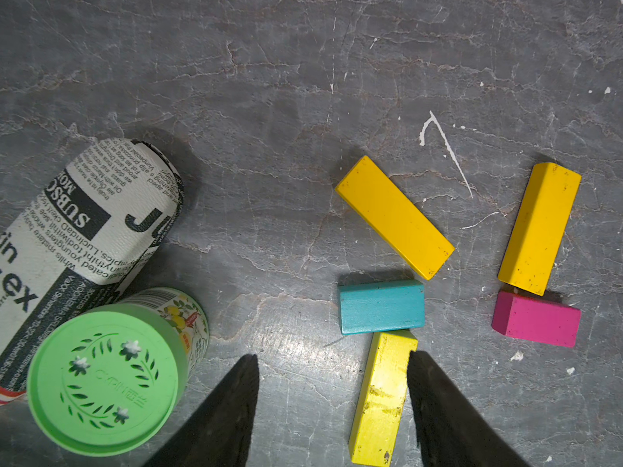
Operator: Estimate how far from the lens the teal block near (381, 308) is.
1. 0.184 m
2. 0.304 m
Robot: 1. 0.184 m
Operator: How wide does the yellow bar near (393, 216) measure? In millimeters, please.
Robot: 31 mm
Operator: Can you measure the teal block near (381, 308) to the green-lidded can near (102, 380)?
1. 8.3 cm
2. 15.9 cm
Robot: 2. 15.9 cm
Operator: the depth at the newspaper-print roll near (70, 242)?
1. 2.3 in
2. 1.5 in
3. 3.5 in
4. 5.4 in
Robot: 4. 5.4 in
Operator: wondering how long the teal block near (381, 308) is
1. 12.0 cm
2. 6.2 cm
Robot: 2. 6.2 cm
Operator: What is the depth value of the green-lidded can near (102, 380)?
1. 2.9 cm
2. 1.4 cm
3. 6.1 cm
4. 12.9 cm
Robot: 4. 12.9 cm
